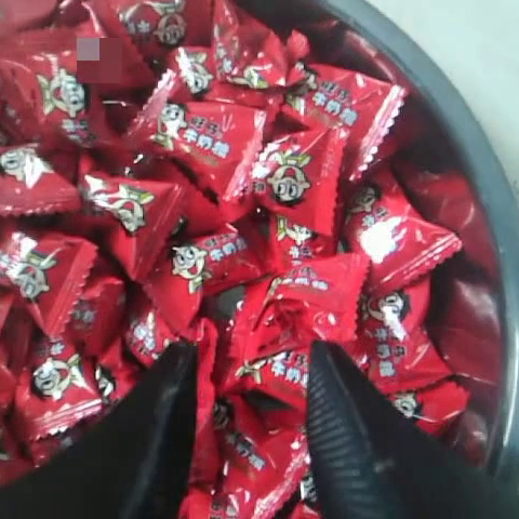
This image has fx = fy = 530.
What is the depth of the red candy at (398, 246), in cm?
16.7
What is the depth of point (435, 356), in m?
0.16
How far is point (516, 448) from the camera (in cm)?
13.2
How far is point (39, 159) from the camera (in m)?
0.15
